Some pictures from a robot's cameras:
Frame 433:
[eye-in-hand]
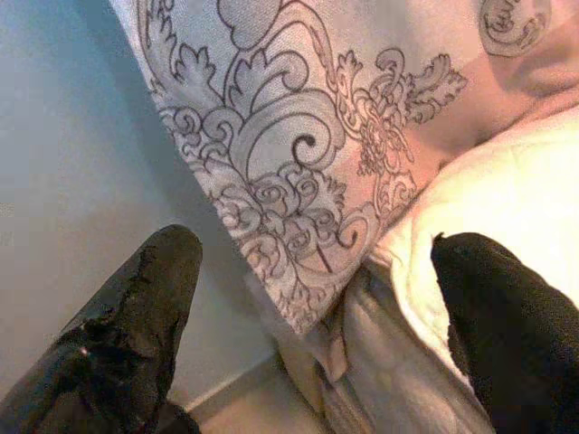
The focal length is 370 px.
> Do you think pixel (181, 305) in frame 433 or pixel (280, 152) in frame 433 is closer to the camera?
Between pixel (181, 305) in frame 433 and pixel (280, 152) in frame 433, the one closer to the camera is pixel (181, 305) in frame 433.
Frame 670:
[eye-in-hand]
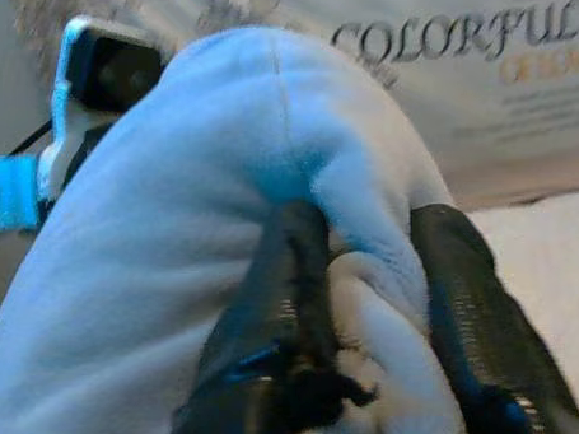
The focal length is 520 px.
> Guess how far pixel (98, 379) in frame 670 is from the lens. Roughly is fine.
The distance from the camera to pixel (98, 379) in frame 670 is 9 centimeters.
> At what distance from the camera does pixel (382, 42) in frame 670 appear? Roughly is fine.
From where the picture was taken, pixel (382, 42) in frame 670 is about 77 centimeters away.
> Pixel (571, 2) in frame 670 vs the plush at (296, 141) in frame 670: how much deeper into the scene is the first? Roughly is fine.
Taking the plush at (296, 141) in frame 670 as the reference, pixel (571, 2) in frame 670 is farther away by 68 centimeters.
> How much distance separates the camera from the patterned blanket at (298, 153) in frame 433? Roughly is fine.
Measured from the camera, the patterned blanket at (298, 153) in frame 433 is 23 centimeters away.
